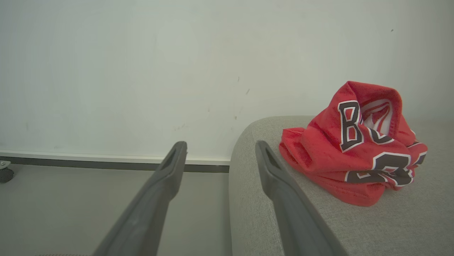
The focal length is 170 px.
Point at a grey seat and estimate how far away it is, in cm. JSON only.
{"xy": [402, 227], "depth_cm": 17.5}
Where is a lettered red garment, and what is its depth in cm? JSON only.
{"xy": [356, 151], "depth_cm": 19.1}
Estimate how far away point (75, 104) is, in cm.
54.0
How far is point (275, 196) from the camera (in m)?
0.081
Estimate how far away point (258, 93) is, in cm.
53.2
